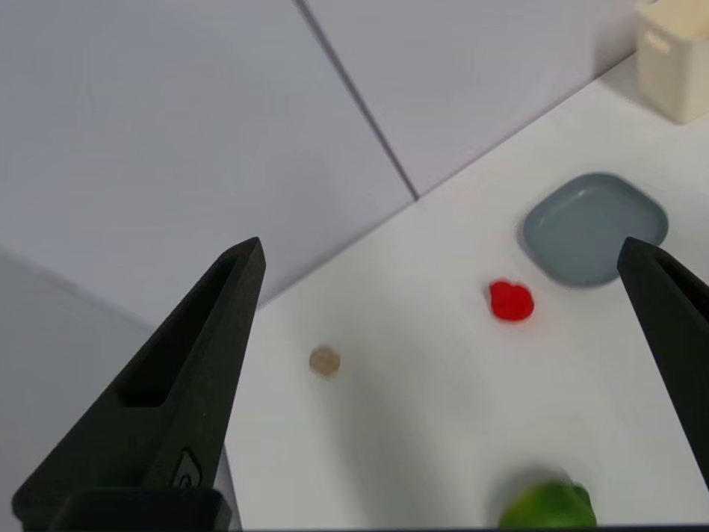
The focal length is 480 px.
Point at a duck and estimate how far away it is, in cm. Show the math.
Pixel: (510, 299)
Opposite edges: (488, 301), (534, 301)
Apparent span = 534 - 488 = 46 px
Real span: about 5.1 cm
Distance = focal length * real span / apparent span = 480 * 5.1 / 46 = 53.2 cm
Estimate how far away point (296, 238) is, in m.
0.653
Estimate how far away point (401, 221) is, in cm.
68.2
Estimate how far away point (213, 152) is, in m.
0.523
